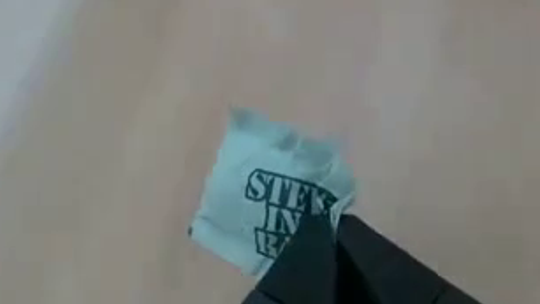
Q1. Estimate the distance that separates the pale packet @ (270,202) and point (528,229). Use cm.
A1. around 6.7 cm

Q2. Could you work out the distance between point (277,199) and point (322,25), in cm?
A2. around 8.7 cm

Q3. Calculate the distance from point (204,146) to point (201,111). Use cm.
A3. around 1.3 cm

